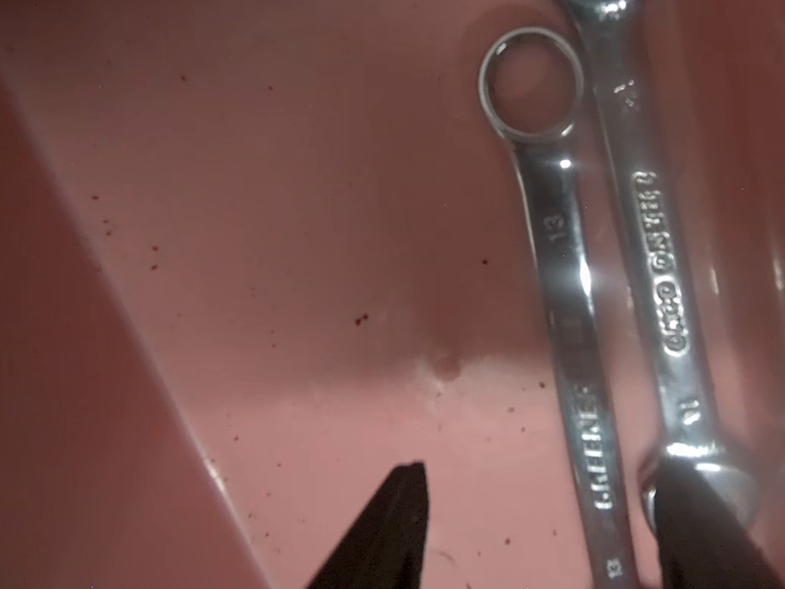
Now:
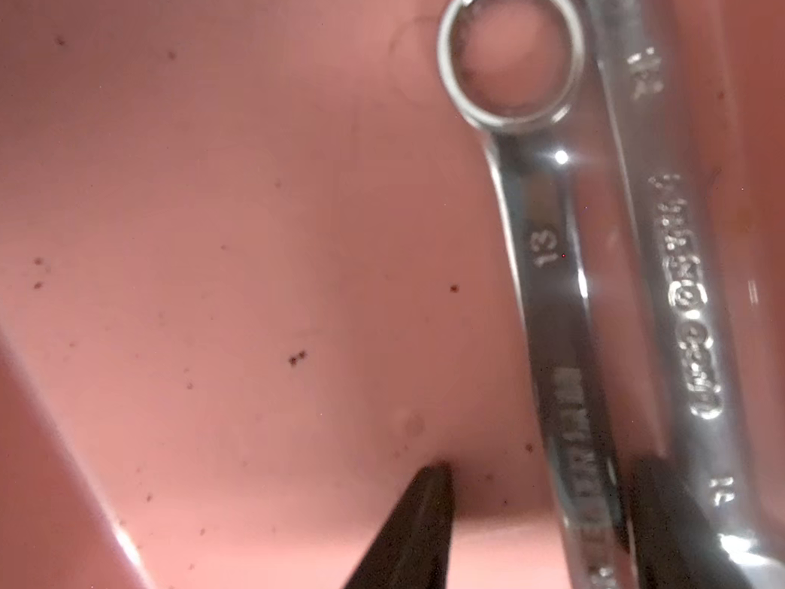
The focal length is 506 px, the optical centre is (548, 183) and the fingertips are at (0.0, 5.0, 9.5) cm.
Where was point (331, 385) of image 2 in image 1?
[387, 340]
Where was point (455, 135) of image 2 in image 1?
[489, 145]
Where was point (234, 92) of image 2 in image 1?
[318, 115]
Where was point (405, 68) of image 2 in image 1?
[449, 95]
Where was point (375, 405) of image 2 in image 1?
[422, 355]
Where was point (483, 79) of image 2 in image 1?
[508, 104]
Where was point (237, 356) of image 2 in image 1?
[313, 320]
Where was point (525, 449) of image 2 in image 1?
[540, 386]
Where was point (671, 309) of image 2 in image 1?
[649, 272]
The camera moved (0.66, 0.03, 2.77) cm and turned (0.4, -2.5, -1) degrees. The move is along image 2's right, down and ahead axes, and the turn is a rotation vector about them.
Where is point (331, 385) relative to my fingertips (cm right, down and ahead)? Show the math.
Same point in image 1: (387, 340)
Lens distortion: small
With the camera's turn undone = (387, 340) rotated by (-0.4, 2.5, 1) degrees = (408, 339)
Parallax in x = 408 − 331 = 77 px
Pixels from centre = 408 − 548 = -140 px
Depth = (focal length × move right − pixels from centre × move ahead) / parallax = (506 × 0.66 − (-140) × 2.77) / 77 = (333.96 − (-387.8)) / 77 = 721.76 / 77 = 9.4 cm
Right of the camera ≈ -4.0 cm
Down from the camera ≈ 3.5 cm
From the fingertips = (right, down, depth) − fingertips = (-4.0, 3.5, 9.4) − (0.0, 5.0, 9.5) = (-4.0, -1.5, -0.1) cm
Would closing now pinch that exact spot? maybe
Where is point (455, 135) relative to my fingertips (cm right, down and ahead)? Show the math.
Same point in image 1: (489, 145)
Lens distortion: small
With the camera's turn undone = (489, 145) rotated by (-0.4, 2.5, 1) degrees = (512, 148)
Parallax in x = 512 − 455 = 57 px
Pixels from centre = 512 − 548 = -36 px
Depth = (focal length × move right − pixels from centre × move ahead) / parallax = (506 × 0.66 − (-36) × 2.77) / 57 = (333.96 − (-99.72)) / 57 = 433.68 / 57 = 7.6 cm
Right of the camera = (x − centre x) × depth / focal length = (455 − 548) × 7.6 / 506 = -1.4 cm
Down from the camera = (y − centre y) × depth / focal length = (135 − 183) × 7.6 / 506 = -0.7 cm
From the fingertips = (right, down, depth) − fingertips = (-1.4, -0.7, 7.6) − (0.0, 5.0, 9.5) = (-1.4, -5.7, -1.9) cm
Would closing now pinch that exact spot? no
